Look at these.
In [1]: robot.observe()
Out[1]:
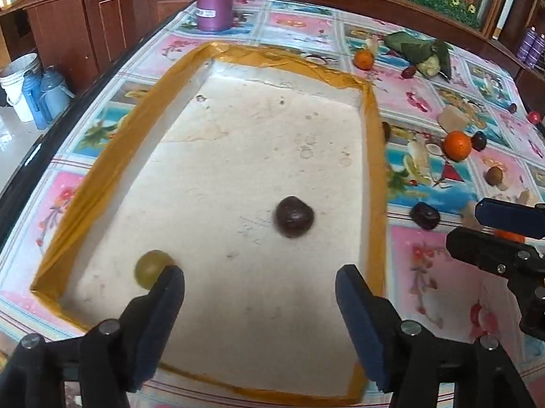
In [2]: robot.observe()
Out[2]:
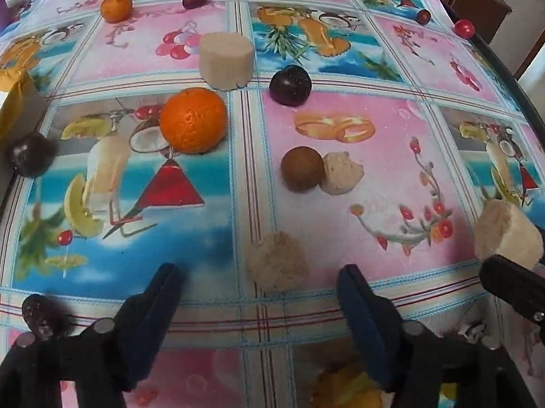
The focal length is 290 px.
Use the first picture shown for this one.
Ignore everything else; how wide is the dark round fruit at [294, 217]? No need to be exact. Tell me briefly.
Something like 27 mm.

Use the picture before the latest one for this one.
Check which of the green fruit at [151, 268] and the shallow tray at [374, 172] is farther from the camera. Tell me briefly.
Probably the shallow tray.

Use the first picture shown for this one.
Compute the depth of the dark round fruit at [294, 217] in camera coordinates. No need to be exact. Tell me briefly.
I'd say 185 mm.

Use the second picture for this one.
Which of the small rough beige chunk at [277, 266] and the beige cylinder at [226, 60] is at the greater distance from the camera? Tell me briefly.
The beige cylinder.

